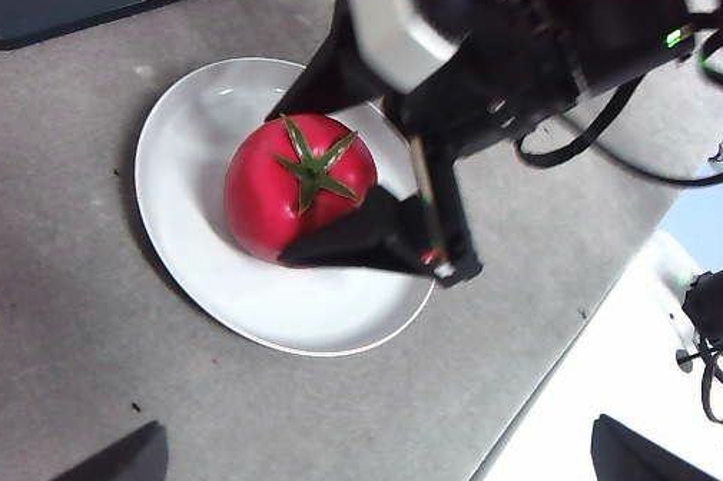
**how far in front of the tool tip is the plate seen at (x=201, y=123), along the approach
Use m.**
~0.273 m.

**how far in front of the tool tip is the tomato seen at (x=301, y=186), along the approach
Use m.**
~0.215 m.

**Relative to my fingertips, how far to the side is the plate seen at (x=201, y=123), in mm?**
104 mm left.

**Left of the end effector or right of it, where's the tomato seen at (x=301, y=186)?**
Left.

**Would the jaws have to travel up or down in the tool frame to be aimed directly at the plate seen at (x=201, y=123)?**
Up.

